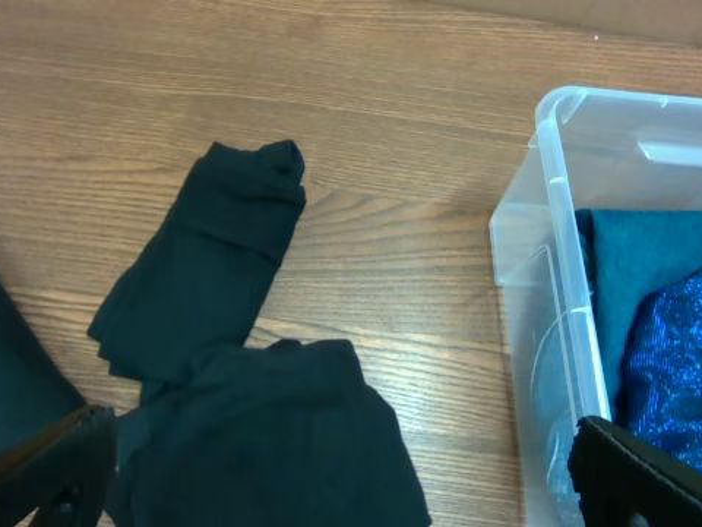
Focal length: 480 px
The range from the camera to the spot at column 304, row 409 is 31.1 centimeters.
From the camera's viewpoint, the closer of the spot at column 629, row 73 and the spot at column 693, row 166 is the spot at column 693, row 166.
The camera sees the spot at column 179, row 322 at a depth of 32.3 centimeters.
